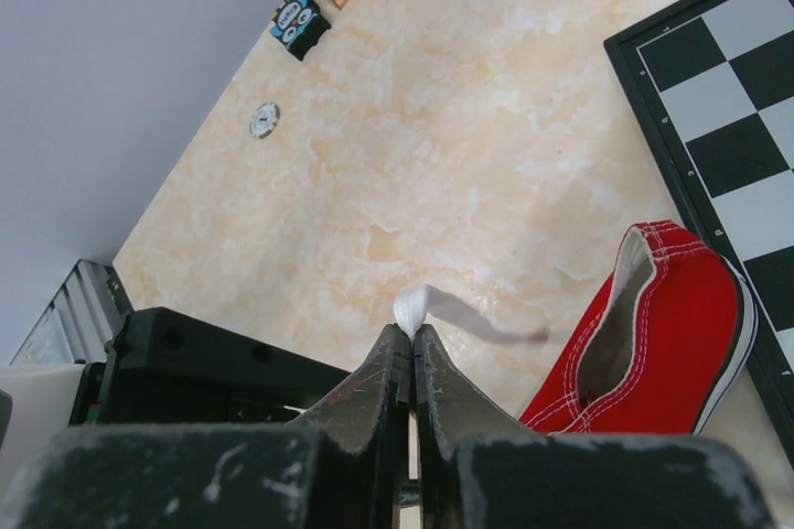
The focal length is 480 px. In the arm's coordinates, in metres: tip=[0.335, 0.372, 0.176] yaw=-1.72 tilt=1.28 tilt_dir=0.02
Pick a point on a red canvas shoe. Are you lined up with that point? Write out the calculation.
Red canvas shoe: at (650, 363)
Where the gripper would land if lowered straight down: (550, 387)
Error right in the image ≈ 0.060 m
Error up in the image ≈ -0.002 m
Image right, in the arm's axes = (cos(yaw), sin(yaw)) = (cos(-1.72), sin(-1.72)) = (-0.149, -0.989)
Image up, in the arm's axes = (-sin(yaw), cos(yaw)) = (0.989, -0.149)
Move = error right × image right + error up × image up = 0.060 × (-0.149, -0.989) + (-0.002) × (0.989, -0.149) = (-0.011, -0.059) m
Target = tip + move = (0.335, 0.372) + (-0.011, -0.059) = (0.324, 0.313) m
Length of the move = √((-0.011)² + (-0.059)²) = 0.060 m
Lined up (within 0.02 m)? 0.060 ≥ 0.02, so no
